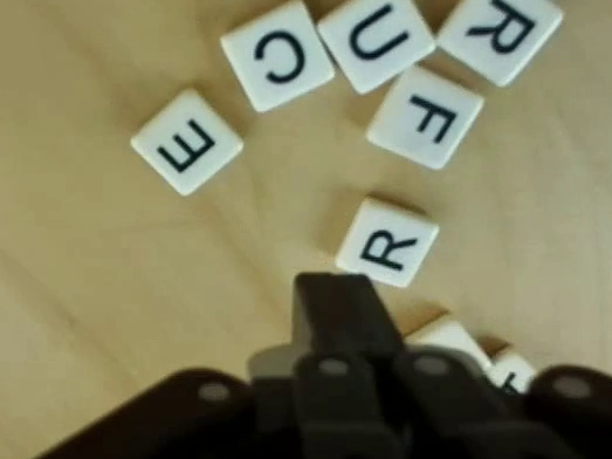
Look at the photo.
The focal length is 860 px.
Of the spot at (426, 158) and the spot at (156, 437), the shallower in depth is the spot at (156, 437).
The direct distance between the spot at (178, 22) and the spot at (249, 67) works out to 0.02 m.
The actual distance between the spot at (481, 191) and the spot at (360, 354) is close to 0.08 m.
Looking through the camera, the spot at (249, 67) is about 0.18 m away.
Along the camera's viewing axis, the spot at (360, 354) is 0.14 m out.
